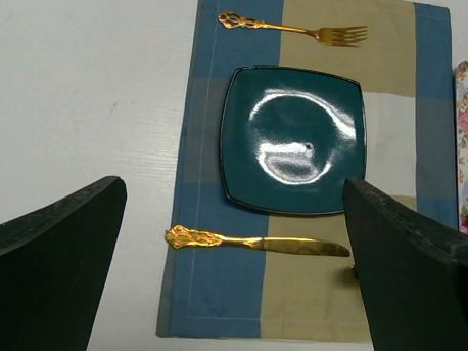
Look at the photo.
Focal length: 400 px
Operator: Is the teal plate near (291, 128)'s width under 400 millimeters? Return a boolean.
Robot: true
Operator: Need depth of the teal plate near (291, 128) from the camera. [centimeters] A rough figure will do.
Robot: 50 centimeters
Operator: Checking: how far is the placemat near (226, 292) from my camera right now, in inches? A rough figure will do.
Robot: 18 inches
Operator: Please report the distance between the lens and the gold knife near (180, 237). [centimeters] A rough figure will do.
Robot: 47 centimeters
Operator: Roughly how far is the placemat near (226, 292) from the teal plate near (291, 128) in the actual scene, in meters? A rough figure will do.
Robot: 0.21 meters
